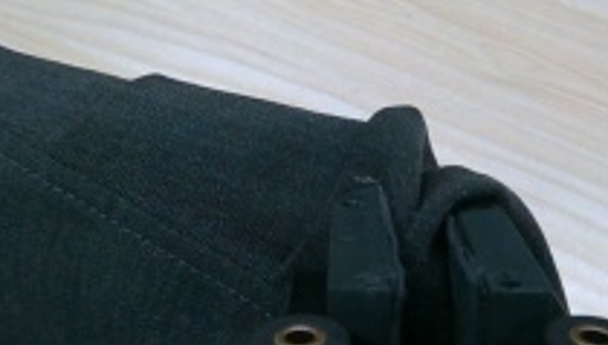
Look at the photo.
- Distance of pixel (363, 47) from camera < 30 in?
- yes
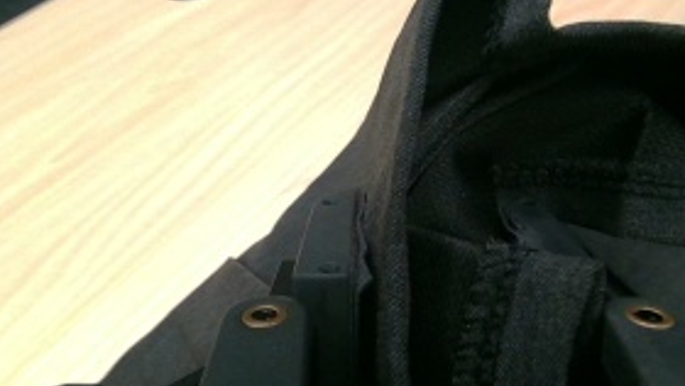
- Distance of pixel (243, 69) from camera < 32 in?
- yes
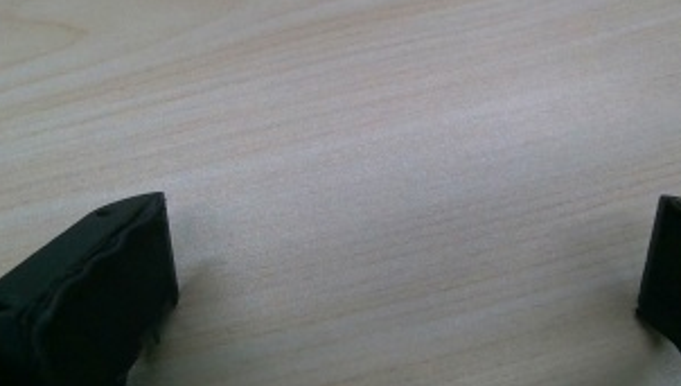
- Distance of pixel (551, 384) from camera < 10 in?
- yes
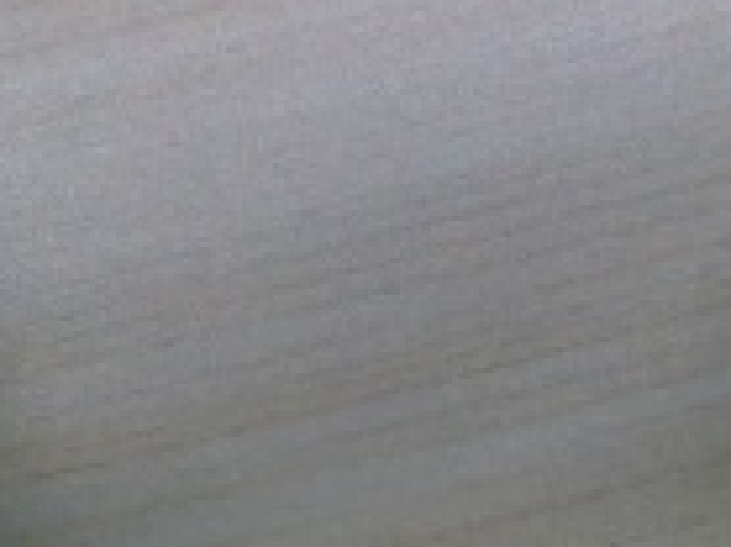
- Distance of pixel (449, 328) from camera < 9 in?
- yes
